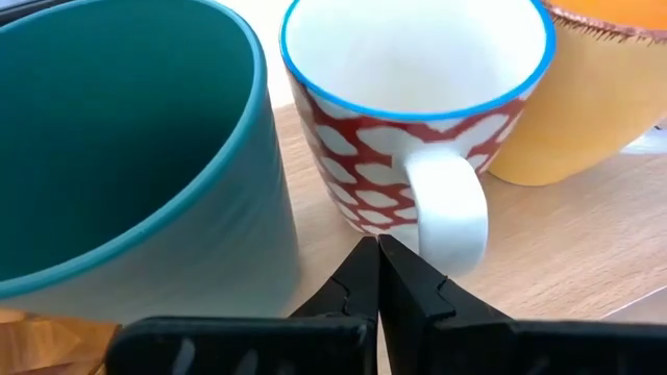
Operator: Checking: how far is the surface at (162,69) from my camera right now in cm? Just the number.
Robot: 10.9
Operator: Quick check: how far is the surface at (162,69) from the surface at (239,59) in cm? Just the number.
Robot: 3.2
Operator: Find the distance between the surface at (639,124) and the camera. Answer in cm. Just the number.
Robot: 13.1
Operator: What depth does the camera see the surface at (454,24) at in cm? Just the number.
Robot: 13.0
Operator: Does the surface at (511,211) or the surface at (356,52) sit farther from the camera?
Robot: surface at (511,211)
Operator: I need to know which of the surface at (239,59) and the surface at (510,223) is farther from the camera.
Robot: surface at (510,223)
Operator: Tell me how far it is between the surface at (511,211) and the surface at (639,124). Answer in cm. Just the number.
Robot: 7.0
